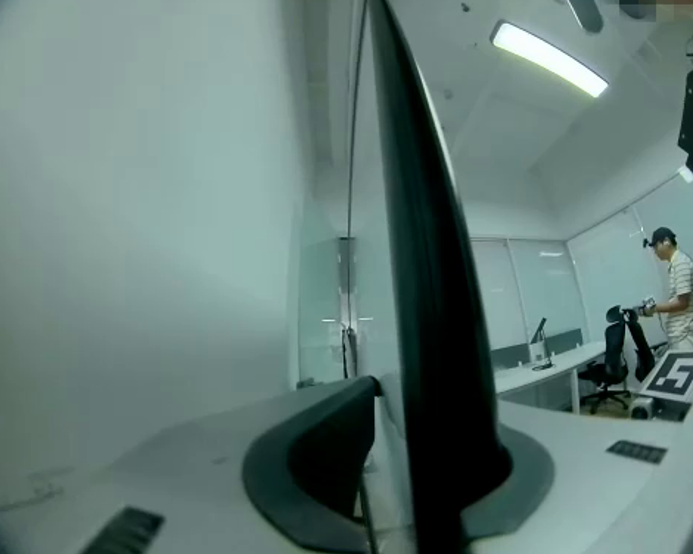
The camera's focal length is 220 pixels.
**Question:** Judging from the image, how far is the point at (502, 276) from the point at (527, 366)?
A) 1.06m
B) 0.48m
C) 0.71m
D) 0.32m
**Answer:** A)

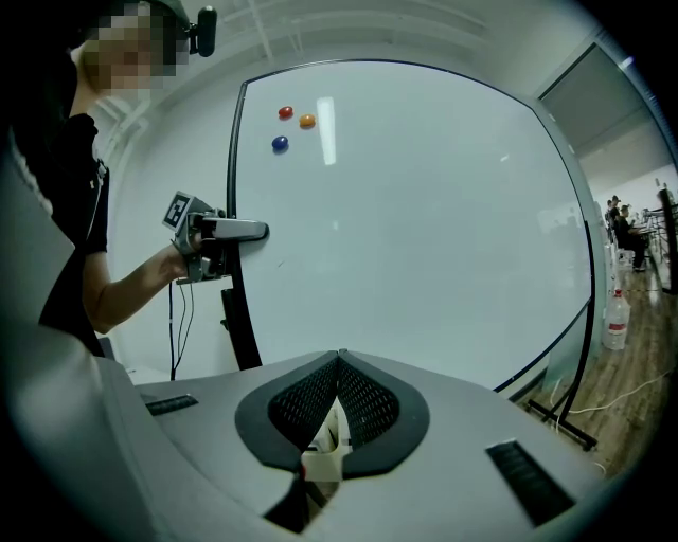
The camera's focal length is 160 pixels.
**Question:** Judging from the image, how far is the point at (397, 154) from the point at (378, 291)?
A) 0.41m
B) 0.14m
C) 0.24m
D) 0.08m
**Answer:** C)

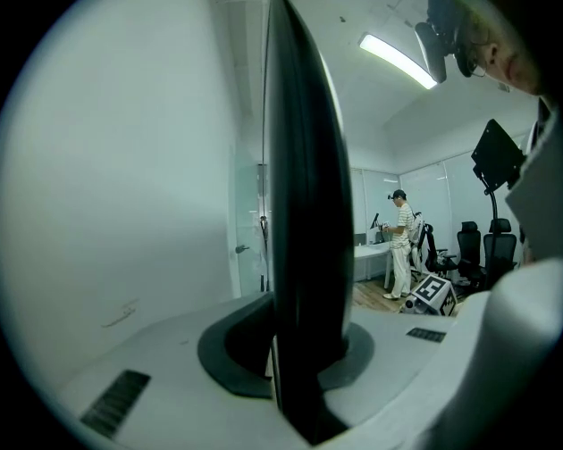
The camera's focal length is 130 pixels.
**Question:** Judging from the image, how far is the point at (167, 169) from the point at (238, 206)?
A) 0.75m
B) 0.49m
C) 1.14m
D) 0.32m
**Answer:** C)

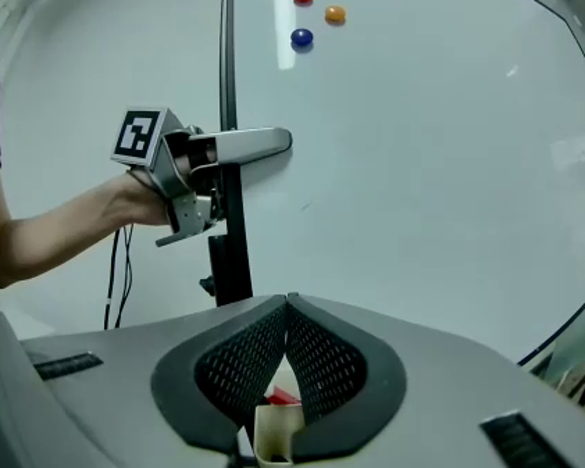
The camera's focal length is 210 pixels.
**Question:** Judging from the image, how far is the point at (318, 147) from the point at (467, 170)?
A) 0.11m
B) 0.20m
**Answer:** B)

